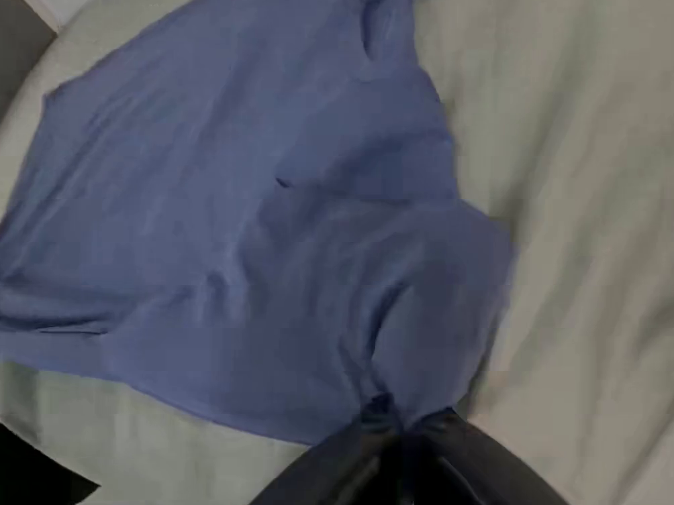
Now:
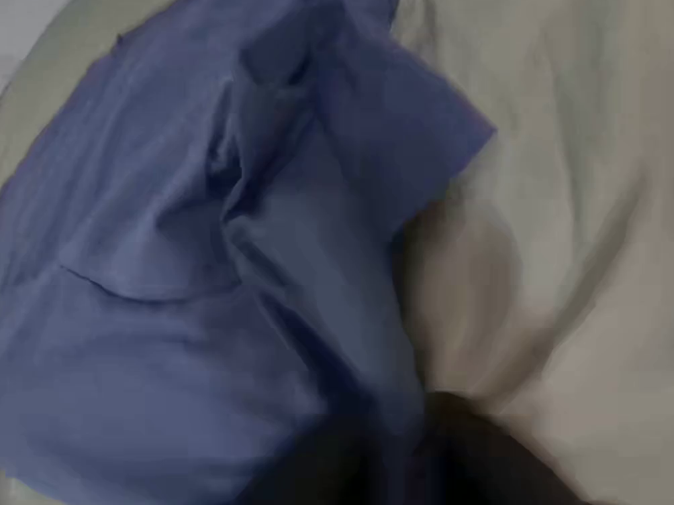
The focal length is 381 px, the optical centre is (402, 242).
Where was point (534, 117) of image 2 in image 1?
[494, 9]
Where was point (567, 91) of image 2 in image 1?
[510, 3]
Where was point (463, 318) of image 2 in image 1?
[455, 59]
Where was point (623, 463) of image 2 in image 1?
[523, 104]
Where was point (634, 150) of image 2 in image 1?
[534, 20]
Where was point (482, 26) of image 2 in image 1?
out of view
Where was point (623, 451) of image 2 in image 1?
[523, 99]
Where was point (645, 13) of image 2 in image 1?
out of view
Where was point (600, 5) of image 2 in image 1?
out of view
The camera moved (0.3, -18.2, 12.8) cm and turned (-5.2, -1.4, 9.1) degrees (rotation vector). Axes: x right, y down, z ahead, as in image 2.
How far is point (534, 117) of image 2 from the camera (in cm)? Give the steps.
In image 1: (494, 9)
Lens distortion: too large to triangulate
Estimated depth ≈ 12.1 cm
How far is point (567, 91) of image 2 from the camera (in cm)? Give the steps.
In image 1: (510, 3)
Lens distortion: too large to triangulate
Estimated depth ≈ 12.0 cm
